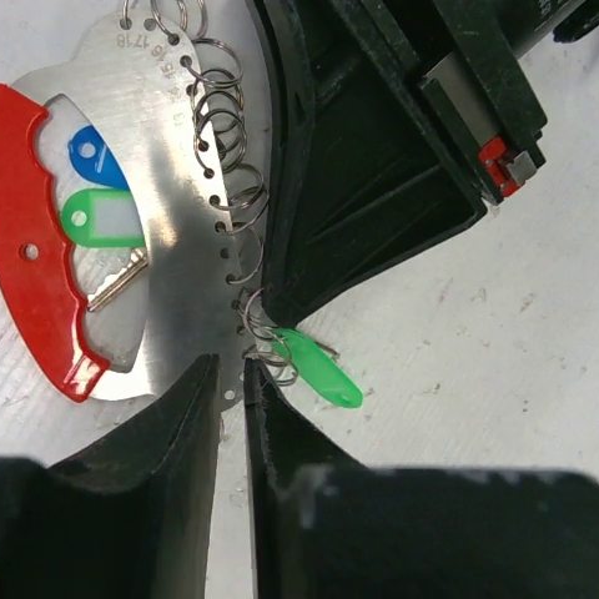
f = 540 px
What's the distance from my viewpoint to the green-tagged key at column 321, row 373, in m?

0.223m

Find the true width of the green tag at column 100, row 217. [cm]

2.8cm

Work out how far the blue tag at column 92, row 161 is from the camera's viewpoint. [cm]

19.6cm

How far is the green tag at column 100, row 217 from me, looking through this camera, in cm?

20.2cm

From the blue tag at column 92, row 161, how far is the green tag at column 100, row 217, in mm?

20mm

